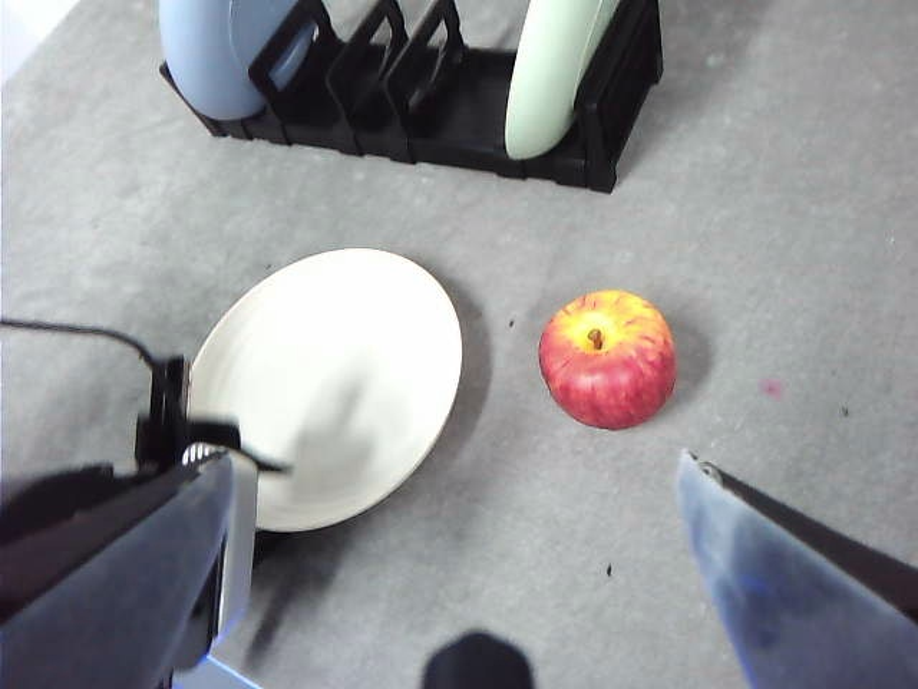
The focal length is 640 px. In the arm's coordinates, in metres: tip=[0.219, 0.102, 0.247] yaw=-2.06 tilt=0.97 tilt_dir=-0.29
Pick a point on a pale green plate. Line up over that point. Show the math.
Pale green plate: pixel (552, 71)
Going straight down, the gripper lands at: (594, 640)
Gap right in the picture ≈ 0.017 m, ignoring height (the point only appears left of the landing spot because of the viewpoint)
Gap up in the picture ≈ 0.263 m
Picture right, in the arm's axes = (cos(yaw), sin(yaw)) = (cos(-2.06), sin(-2.06)) = (-0.470, -0.883)
Picture up, in the arm's axes = (-sin(yaw), cos(yaw)) = (0.883, -0.470)
Move = gap right · picture right + gap up · picture up = 0.017 · (-0.470, -0.883) + 0.263 · (0.883, -0.470) = (0.224, -0.139) m
Target = tip + move = (0.219, 0.102) + (0.224, -0.139) = (0.443, -0.037) m
Distance to move = √(0.224² + (-0.139)²) = 0.264 m
Lined up already (within 0.02 m)? 0.264 ≥ 0.02, so no
